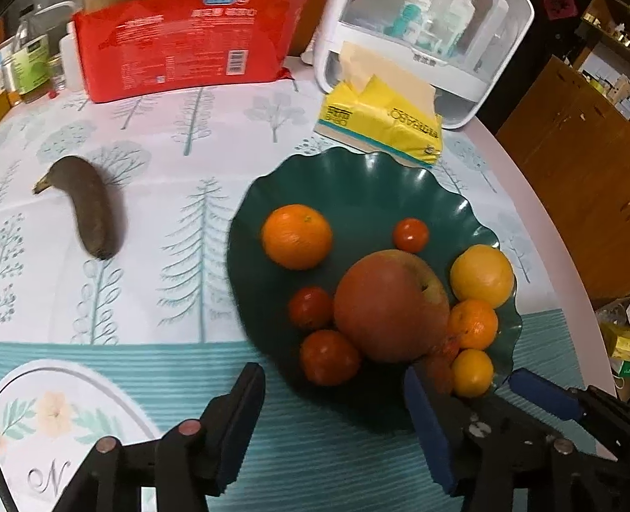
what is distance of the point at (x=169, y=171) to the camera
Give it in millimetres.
244 mm
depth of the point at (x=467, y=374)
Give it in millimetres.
159 mm
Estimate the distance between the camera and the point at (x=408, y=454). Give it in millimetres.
156 mm
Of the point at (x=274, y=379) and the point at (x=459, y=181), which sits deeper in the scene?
The point at (x=459, y=181)
